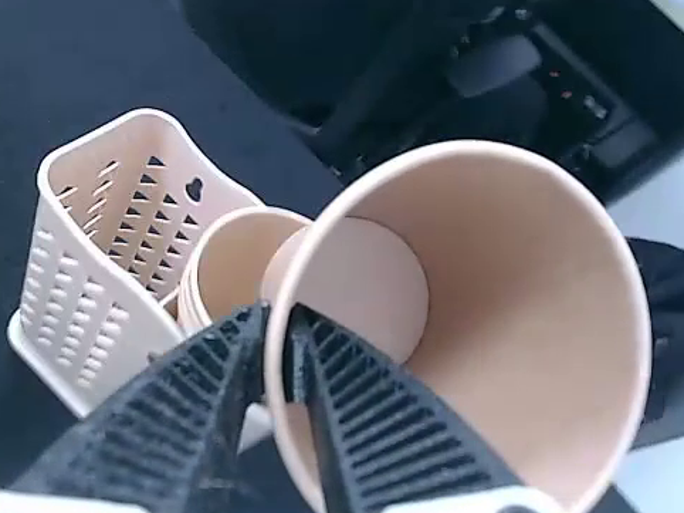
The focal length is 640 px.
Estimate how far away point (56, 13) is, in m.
0.499
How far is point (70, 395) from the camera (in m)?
0.362
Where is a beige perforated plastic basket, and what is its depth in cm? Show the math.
Pixel: (131, 192)
Edges: (17, 350), (202, 154)
Apparent size = √((202 - 17)² + (350 - 154)²) = 270 px
True size ≈ 15.4 cm
Distance from the camera = focal length × true size / apparent size = 640 × 15.4 / 270 = 36.5 cm
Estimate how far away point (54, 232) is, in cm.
28.5
